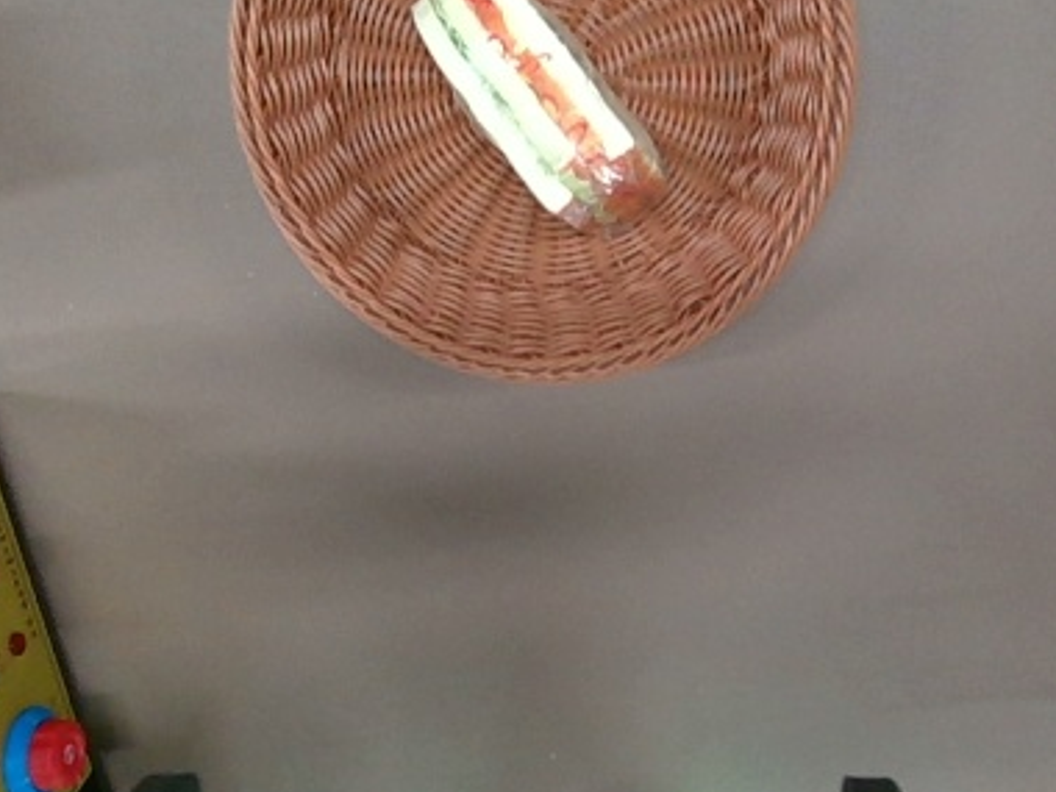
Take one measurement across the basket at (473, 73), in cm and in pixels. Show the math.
Actual size: about 28.9 cm
Edges: (234, 73), (854, 73)
Size in pixels = 854 - 234 = 620 px
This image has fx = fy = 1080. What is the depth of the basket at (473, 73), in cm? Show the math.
Distance from the camera = focal length * actual size / size in pixels = 1080 * 28.9 / 620 = 50.3 cm
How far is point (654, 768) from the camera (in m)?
0.712
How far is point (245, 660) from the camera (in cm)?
68.0
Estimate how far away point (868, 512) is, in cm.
64.5
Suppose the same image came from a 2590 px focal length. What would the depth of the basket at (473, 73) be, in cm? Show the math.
Distance from the camera = focal length * actual size / size in pixels = 2590 * 28.9 / 620 = 120.7 cm
